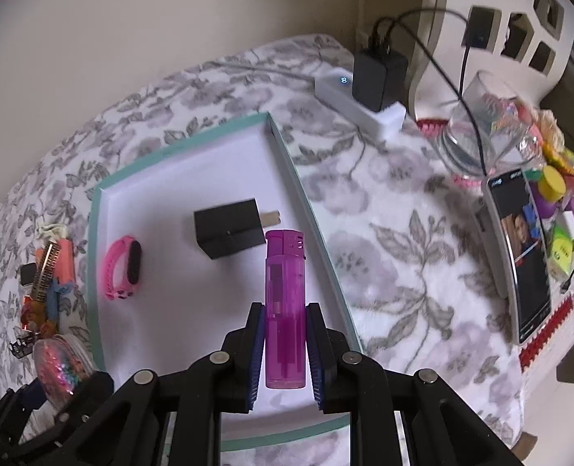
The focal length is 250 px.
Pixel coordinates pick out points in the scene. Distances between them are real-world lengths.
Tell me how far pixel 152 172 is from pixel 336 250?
228mm

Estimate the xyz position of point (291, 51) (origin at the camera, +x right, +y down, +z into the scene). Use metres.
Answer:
(0.009, -0.321, 0.359)

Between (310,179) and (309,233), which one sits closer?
(309,233)

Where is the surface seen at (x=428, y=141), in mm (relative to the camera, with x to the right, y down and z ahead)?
(171, -112, 255)

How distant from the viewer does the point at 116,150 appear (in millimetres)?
305

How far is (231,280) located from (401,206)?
6.76 inches

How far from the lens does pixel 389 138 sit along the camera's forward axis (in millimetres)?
258

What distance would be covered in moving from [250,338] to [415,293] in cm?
16.3

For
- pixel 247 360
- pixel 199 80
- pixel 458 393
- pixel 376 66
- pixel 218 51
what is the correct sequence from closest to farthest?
pixel 247 360 → pixel 458 393 → pixel 376 66 → pixel 199 80 → pixel 218 51

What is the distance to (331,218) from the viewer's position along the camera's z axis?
226 millimetres

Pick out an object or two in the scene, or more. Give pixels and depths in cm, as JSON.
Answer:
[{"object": "purple lighter", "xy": [284, 308], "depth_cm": 11.4}]

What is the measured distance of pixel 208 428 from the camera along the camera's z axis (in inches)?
1.72

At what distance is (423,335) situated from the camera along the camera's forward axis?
6.92 inches

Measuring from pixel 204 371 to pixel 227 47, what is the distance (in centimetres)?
51.8

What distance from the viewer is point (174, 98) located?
0.335 metres

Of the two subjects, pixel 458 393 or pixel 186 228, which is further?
pixel 186 228

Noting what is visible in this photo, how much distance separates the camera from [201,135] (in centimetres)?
25.0

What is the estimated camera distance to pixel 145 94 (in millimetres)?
359
